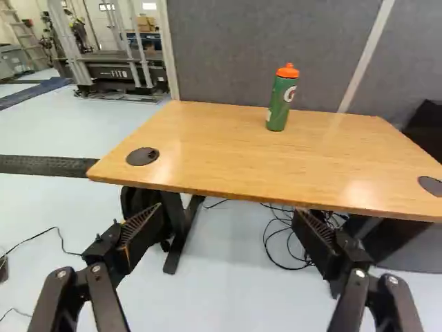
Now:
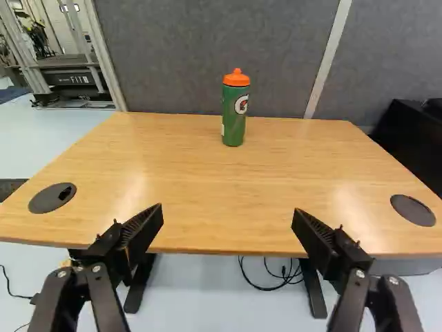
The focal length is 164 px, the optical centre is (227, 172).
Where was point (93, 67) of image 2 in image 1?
[133, 63]
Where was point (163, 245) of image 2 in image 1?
[235, 191]
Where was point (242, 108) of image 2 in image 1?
[289, 97]
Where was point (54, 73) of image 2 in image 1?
[96, 67]
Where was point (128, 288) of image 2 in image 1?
[166, 253]
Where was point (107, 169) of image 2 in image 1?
[177, 140]
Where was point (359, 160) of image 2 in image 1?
[390, 149]
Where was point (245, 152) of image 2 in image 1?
[287, 136]
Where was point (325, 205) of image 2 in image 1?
[359, 178]
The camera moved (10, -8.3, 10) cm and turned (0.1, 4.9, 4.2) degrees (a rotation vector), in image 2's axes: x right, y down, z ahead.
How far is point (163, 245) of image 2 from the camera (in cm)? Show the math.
Match in image 1: (235, 191)
Lens distortion: small
Without the rotation = (235, 191) rotated by (-0.1, -4.9, -4.2) degrees = (222, 191)
Parallax in x = 222 - 163 = 59 px
Pixels from centre = 222 - 227 = -5 px
Depth = (focal length · move right - pixels from centre · move ahead) / parallax = (164 · 10 - (-5) · 10) / 59 = (1640 - (-50)) / 59 = 1690 / 59 = 28.6 cm
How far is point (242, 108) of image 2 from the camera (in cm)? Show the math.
Match in image 1: (289, 97)
Lens distortion: small
Without the rotation = (289, 97) rotated by (-0.1, -4.9, -4.2) degrees = (268, 96)
Parallax in x = 268 - 242 = 26 px
Pixels from centre = 268 - 227 = 41 px
Depth = (focal length · move right - pixels from centre · move ahead) / parallax = (164 · 10 - 41 · 10) / 26 = (1640 - 410) / 26 = 1230 / 26 = 47.3 cm
